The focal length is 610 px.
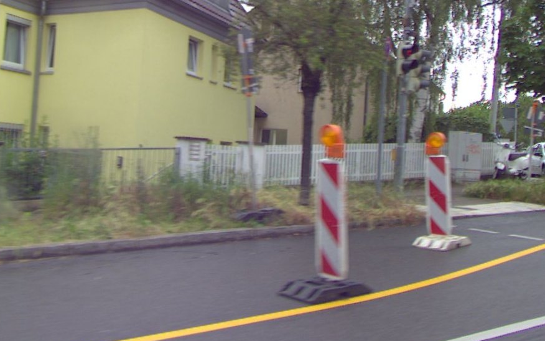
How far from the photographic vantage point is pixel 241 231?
8.69 m

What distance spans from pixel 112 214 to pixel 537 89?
11.4 metres

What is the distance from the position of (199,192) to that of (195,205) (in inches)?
8.5

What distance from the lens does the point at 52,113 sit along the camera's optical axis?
17.1 m

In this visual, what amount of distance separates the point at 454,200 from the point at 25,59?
12128mm

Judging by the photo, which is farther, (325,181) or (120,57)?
(120,57)

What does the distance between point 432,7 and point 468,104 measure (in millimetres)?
9244

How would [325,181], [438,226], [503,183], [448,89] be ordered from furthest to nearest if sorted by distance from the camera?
[448,89], [503,183], [438,226], [325,181]

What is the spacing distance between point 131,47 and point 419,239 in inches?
404

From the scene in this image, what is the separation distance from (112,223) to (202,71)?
39.6 feet

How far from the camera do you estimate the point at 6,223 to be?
7.78 m

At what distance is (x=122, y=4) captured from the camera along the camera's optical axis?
16.2 m

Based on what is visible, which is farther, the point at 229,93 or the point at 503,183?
the point at 229,93

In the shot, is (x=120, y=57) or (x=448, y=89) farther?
(x=448, y=89)

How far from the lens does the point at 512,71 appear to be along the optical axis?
15.3 metres

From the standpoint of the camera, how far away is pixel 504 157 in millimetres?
20376

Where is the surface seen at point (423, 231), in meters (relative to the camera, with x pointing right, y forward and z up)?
(1.97, 8.69, -0.76)

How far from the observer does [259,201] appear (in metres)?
9.41

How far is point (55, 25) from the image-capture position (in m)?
17.0

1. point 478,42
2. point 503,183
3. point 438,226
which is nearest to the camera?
point 438,226

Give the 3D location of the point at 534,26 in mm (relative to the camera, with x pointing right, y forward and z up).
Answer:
(6241, 15861, 3401)

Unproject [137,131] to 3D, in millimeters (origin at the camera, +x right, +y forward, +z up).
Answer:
(-3670, 16247, 1001)

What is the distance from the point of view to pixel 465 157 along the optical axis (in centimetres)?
1913
